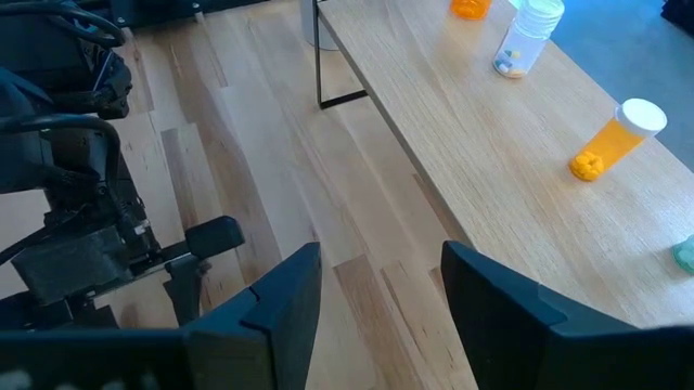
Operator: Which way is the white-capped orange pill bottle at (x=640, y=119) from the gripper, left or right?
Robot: Right
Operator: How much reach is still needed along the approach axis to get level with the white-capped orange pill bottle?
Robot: 0.12 metres
